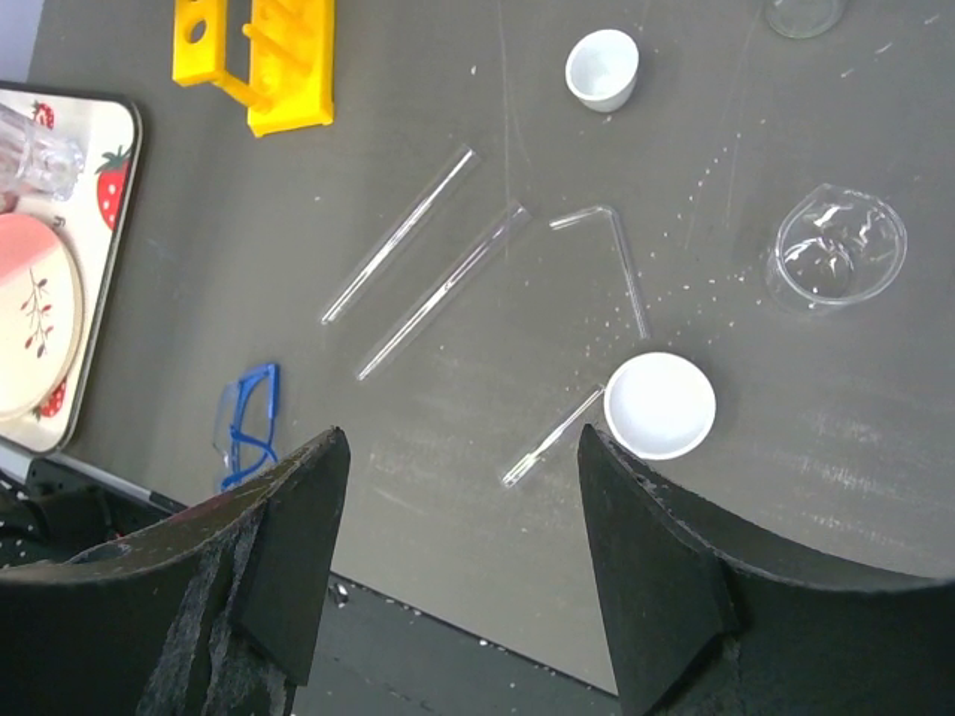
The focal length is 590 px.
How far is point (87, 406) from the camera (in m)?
0.558
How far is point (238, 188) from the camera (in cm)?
51.1
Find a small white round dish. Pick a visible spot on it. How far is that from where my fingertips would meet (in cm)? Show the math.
Where the fingertips would meet: pixel (462, 442), depth ≈ 14.9 cm
Small white round dish: pixel (658, 399), depth ≈ 36.6 cm
Forward = object depth - fingertip depth = 36.6 - 14.9 = 21.7 cm
Right of the fingertips ≈ 11.7 cm
Down from the fingertips ≈ 0.2 cm
Distance = √(forward² + right² + down²) = √(21.7² + 11.7² + 0.2²) = 24.7 cm
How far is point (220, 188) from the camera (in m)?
0.518
